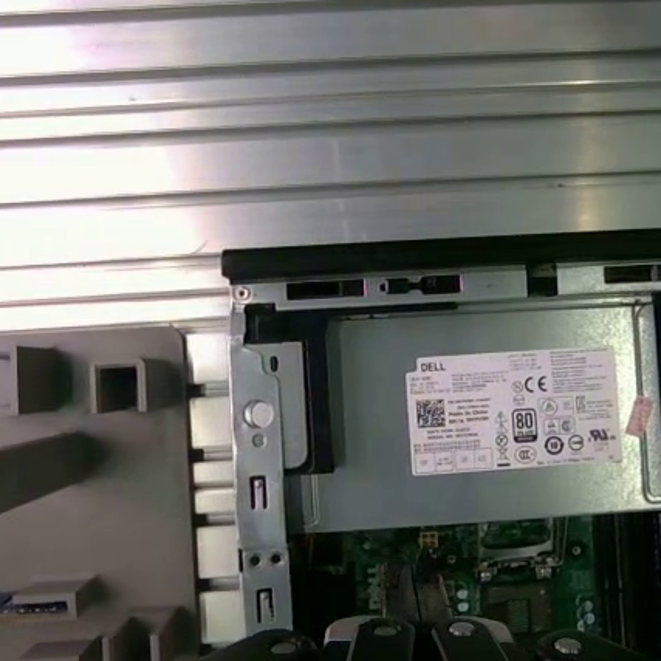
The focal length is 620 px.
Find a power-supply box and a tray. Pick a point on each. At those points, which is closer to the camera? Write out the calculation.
Power-supply box: pixel (485, 434), depth ≈ 22.3 cm
Tray: pixel (37, 480), depth ≈ 32.0 cm
Compare the depths: 22.3 < 32.0
Closer: power-supply box
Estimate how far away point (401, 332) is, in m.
0.22
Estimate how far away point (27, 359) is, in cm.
34.2
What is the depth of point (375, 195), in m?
0.39
